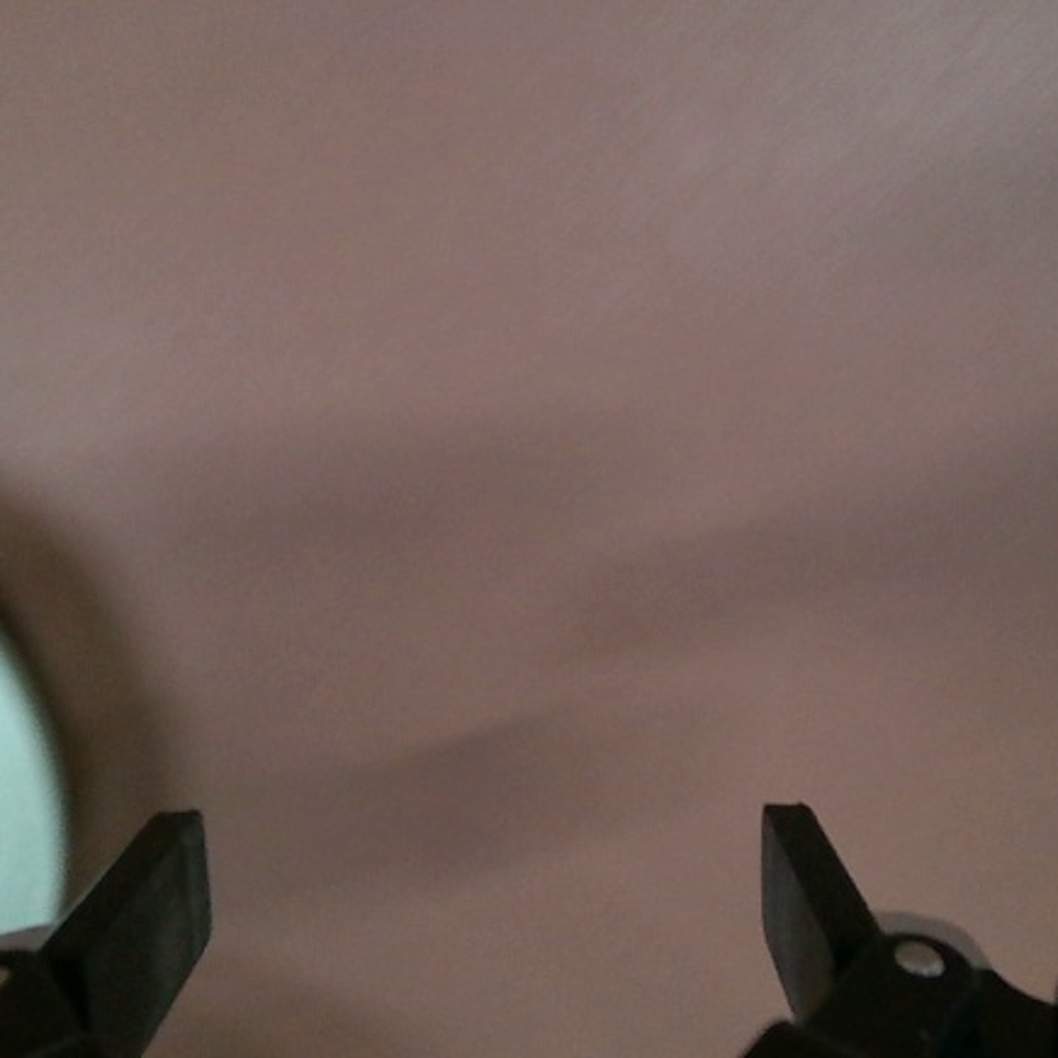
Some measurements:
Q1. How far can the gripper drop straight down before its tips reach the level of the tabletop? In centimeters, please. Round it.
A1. 8 cm

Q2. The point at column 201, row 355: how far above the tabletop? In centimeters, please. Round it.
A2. 0 cm

